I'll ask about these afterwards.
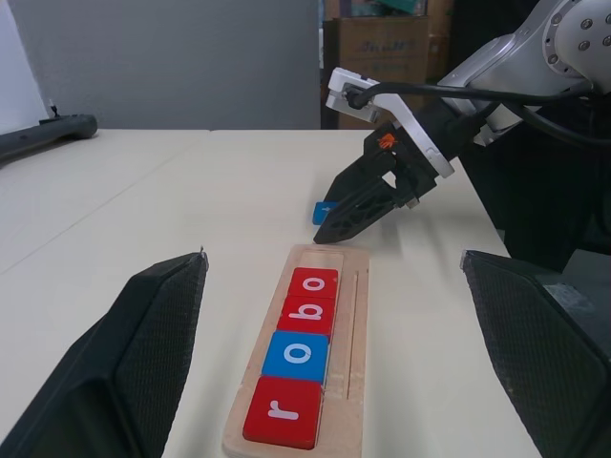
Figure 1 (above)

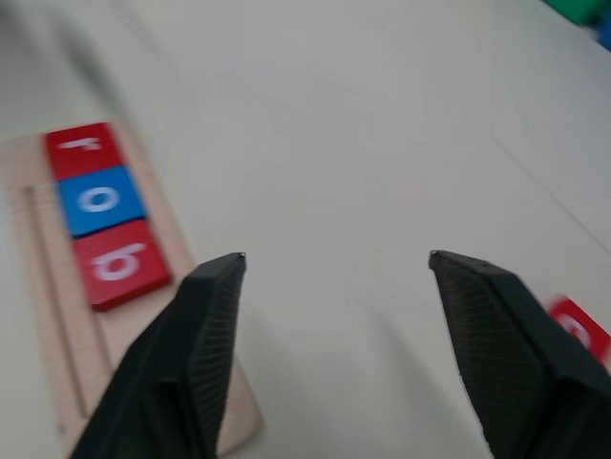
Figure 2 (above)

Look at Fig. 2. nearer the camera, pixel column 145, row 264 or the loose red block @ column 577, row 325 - pixel column 145, row 264
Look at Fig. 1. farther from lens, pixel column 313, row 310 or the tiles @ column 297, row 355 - pixel column 313, row 310
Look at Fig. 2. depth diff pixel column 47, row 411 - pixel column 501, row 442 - 0.07 m
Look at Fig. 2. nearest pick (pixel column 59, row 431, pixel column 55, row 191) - pixel column 59, row 431
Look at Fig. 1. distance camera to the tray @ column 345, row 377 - 0.17 m
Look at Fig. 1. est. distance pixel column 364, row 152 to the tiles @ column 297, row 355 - 0.18 m
